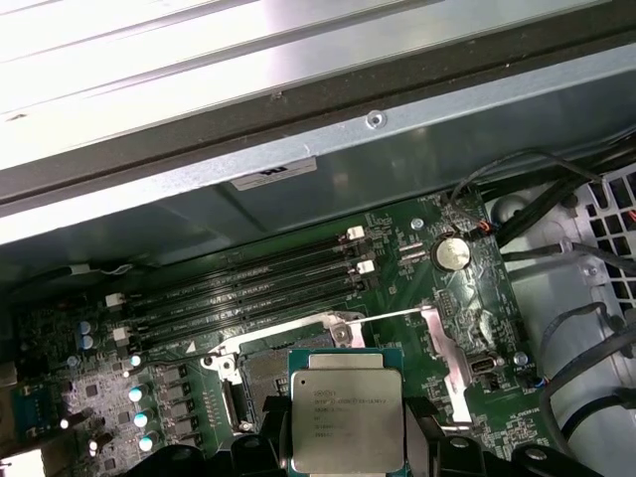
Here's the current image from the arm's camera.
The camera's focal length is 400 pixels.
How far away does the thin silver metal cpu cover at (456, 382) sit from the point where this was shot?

18.7cm.

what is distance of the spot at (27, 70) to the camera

29.0cm.

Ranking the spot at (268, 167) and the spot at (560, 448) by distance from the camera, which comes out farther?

The spot at (560, 448).

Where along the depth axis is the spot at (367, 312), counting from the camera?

24.0cm.

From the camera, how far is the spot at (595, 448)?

23.6cm.

